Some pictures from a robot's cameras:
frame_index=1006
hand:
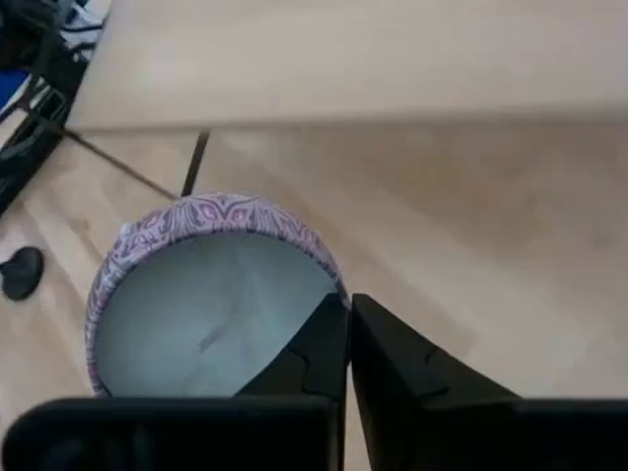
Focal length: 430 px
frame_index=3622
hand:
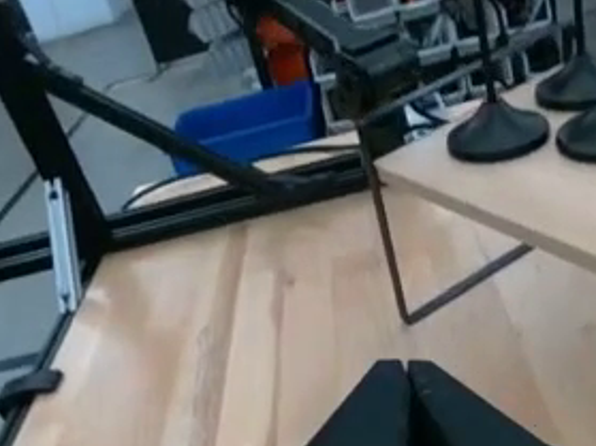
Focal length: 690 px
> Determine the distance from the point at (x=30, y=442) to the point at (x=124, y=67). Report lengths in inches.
About 176.3 inches, straight-line.
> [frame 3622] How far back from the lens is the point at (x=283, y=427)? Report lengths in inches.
Roughly 19.5 inches from the viewpoint.
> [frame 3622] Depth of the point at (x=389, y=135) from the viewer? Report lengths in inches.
Its depth is about 29.8 inches.
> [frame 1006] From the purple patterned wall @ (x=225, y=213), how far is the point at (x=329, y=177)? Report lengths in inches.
About 11.4 inches, straight-line.
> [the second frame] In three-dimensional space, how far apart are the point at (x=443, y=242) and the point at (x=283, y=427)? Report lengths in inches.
That's roughly 10.0 inches.
